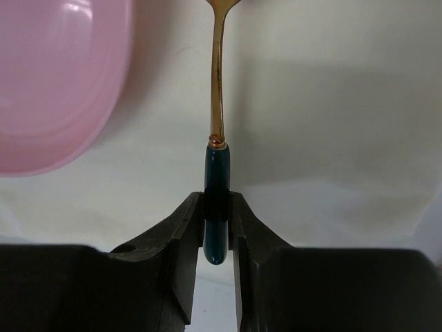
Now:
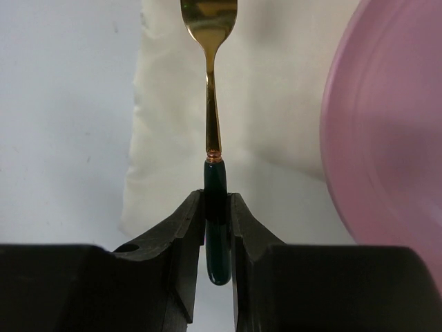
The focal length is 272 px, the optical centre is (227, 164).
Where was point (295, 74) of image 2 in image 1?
out of view
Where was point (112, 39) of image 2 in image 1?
out of view
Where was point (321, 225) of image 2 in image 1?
out of view
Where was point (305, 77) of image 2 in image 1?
out of view
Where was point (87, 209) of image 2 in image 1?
out of view
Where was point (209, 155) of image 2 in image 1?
moved
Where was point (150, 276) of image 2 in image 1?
on the gripper
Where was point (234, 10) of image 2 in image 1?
out of view
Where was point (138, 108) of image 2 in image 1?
out of view
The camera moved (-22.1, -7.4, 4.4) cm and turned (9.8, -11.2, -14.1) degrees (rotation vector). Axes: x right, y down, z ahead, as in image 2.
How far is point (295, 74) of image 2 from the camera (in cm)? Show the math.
Same point in image 1: out of view, so can't triangulate
Depth by eye ≈ 15.0 cm
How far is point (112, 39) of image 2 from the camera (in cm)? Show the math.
Same point in image 1: out of view, so can't triangulate
Depth by eye ≈ 19.9 cm
